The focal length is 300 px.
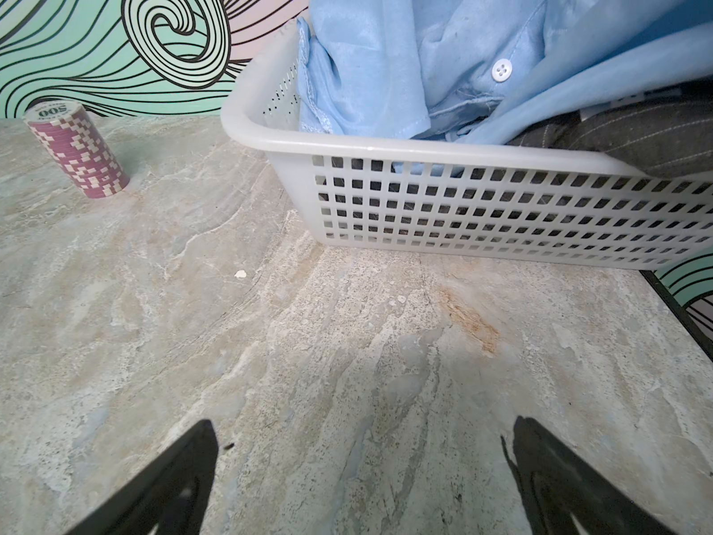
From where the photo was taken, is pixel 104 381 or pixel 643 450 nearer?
pixel 643 450

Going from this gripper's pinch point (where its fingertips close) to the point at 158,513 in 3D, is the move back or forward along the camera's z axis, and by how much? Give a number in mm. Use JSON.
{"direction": "back", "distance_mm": 25}

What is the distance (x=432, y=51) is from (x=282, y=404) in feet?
0.701

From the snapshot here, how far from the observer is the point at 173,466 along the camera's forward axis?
7.5cm

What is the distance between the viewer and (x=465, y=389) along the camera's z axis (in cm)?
17.8

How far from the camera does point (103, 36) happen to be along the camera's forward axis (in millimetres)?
346

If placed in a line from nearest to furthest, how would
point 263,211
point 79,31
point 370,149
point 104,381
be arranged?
point 370,149, point 104,381, point 263,211, point 79,31

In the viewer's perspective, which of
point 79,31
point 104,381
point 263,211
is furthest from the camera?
point 79,31

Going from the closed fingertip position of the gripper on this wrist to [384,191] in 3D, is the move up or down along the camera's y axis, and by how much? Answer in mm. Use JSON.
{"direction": "up", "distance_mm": 90}

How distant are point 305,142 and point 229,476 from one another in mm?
158

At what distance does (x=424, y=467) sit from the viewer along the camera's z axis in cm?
15.5

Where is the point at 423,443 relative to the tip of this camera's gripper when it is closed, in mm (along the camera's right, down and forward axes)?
(35, 39, 66)

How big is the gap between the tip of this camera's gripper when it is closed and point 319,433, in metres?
0.080

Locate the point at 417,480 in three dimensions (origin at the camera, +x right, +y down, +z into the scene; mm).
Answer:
(31, 100, 151)

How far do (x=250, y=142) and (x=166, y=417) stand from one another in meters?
0.146

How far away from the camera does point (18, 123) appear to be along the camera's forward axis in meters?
0.366

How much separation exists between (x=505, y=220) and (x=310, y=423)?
16.3cm

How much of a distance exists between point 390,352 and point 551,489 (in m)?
0.120

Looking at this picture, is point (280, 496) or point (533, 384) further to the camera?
point (533, 384)

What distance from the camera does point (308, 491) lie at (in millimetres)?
149

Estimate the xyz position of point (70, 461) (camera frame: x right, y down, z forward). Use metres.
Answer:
(-0.145, 0.092, 0.157)

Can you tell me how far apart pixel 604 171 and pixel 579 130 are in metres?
0.021

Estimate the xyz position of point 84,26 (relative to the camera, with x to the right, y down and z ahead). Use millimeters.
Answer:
(-305, -252, 339)

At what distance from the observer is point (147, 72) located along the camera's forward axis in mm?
372

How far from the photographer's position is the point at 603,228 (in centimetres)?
18.3

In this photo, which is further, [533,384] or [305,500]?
[533,384]

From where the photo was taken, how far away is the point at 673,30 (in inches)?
4.49
